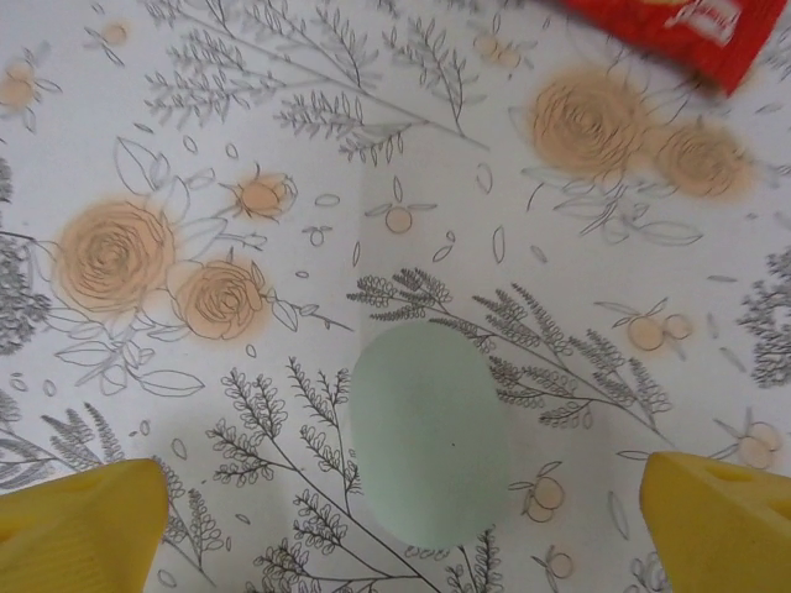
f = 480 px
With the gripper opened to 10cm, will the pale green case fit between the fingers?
yes
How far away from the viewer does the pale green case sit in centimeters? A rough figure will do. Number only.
15
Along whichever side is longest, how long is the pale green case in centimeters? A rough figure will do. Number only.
7
